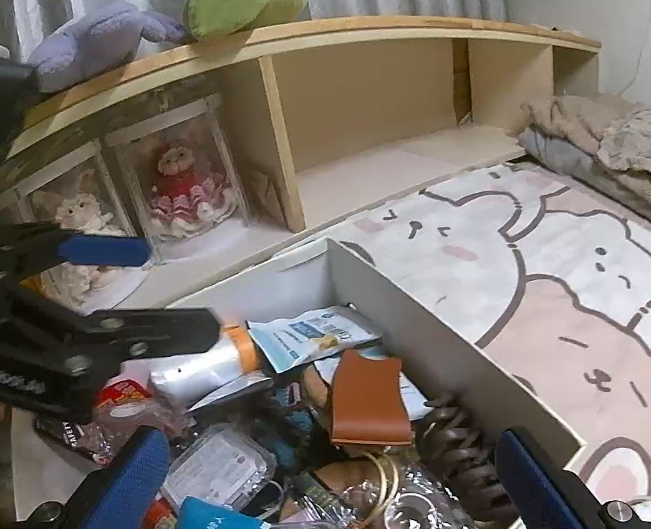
what is distance of the point at column 258, row 441 to the camera
(Unit: m) Return JSON.
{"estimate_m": 0.238}
So how far away from us is the point at column 635, row 307 in this picture in m? Return JSON.
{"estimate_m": 0.381}
Is the point at column 464, row 359 or is the point at column 144, row 288 the farther one from the camera? Return JSON.
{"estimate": "point at column 144, row 288"}
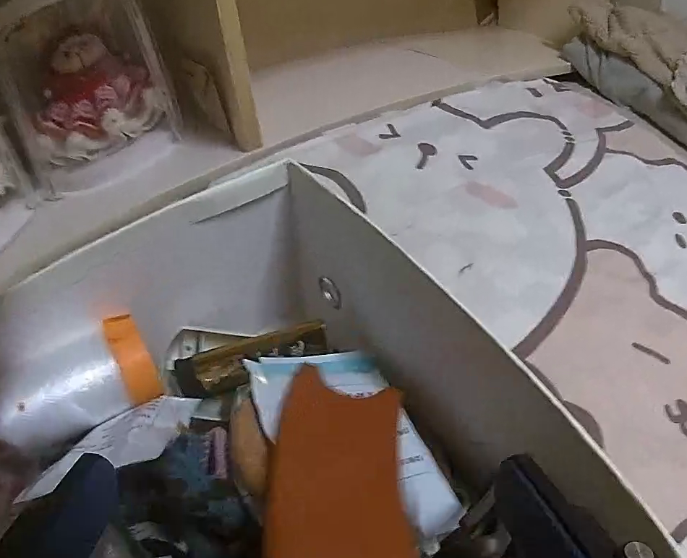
what is distance of the point at column 424, row 447 to the camera
(Unit: m) Return JSON.
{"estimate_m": 0.172}
So how far away from us is the point at column 555, row 233 in this picture in m? Return JSON.
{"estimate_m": 0.361}
Is the point at column 487, row 242 or is the point at column 422, row 486 the farther one from the camera? Return JSON.
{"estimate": "point at column 487, row 242"}
